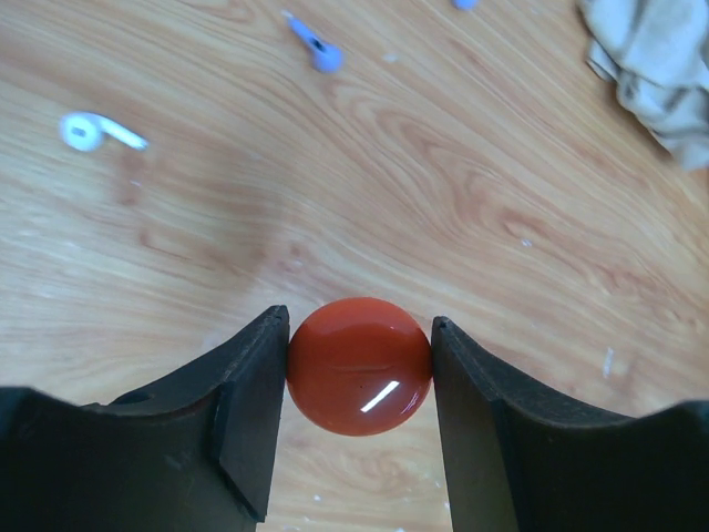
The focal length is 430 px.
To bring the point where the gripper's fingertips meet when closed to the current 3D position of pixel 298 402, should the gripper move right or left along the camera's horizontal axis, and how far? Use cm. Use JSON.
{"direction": "left", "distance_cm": 2.0}

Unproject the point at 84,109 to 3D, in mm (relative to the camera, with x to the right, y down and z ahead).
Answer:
(-127, -74, 196)

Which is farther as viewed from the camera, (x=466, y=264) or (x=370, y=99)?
(x=466, y=264)

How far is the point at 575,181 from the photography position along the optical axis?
0.342 m

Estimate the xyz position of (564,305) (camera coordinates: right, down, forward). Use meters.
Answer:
(0.167, 0.029, 0.353)

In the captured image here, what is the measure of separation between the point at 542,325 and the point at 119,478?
1.117 feet

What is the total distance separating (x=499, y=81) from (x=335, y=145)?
133 mm

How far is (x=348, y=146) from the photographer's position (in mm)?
254

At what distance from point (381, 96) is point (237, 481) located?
22.8 cm

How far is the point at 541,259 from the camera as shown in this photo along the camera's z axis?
33.5 centimetres

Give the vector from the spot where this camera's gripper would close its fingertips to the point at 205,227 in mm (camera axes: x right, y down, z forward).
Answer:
(-80, -40, 76)

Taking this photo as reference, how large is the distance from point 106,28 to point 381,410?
206 millimetres

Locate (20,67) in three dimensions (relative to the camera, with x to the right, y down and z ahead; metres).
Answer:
(-0.147, -0.087, 0.184)

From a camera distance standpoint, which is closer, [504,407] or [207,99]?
[504,407]

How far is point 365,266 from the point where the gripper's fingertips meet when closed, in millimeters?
121

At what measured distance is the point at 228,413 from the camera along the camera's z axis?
3.28 inches

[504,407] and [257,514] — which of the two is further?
[257,514]

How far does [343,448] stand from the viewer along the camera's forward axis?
0.278 m

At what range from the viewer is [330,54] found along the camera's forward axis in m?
0.233

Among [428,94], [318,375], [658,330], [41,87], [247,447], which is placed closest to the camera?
[247,447]

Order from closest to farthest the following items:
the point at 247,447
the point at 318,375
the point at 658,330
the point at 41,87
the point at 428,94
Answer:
the point at 247,447 → the point at 318,375 → the point at 41,87 → the point at 428,94 → the point at 658,330

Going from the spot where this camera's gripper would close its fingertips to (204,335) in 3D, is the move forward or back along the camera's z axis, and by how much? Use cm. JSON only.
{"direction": "forward", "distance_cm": 8.2}

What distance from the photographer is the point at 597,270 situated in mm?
367

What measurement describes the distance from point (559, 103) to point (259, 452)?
1.072ft

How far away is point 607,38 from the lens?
319 millimetres

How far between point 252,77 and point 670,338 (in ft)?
1.486

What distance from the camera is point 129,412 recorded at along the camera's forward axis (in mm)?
60
